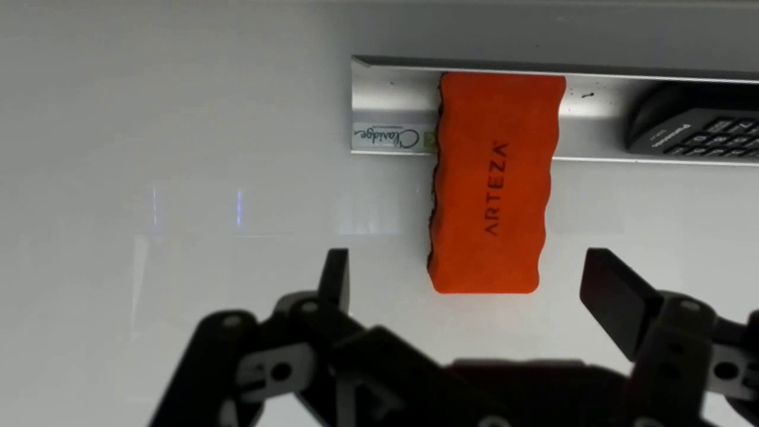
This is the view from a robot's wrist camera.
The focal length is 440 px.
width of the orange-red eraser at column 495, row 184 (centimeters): 5.6
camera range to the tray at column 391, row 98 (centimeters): 23.6
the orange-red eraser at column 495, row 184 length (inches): 4.2
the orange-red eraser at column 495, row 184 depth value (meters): 0.205
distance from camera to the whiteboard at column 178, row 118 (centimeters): 25.6
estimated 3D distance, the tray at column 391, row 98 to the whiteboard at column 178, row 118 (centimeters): 12.7
